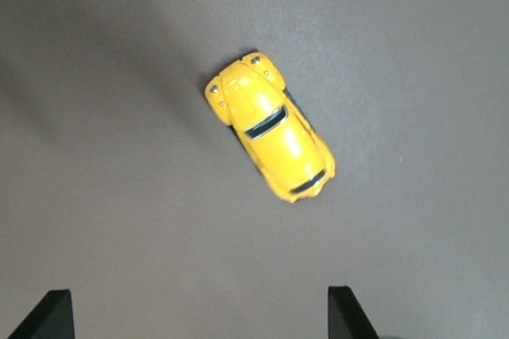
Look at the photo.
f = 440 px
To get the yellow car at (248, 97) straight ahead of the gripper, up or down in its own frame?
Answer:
up
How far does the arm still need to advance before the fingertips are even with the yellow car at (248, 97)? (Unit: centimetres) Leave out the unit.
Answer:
8.9
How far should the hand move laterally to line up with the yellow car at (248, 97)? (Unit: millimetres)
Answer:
22 right
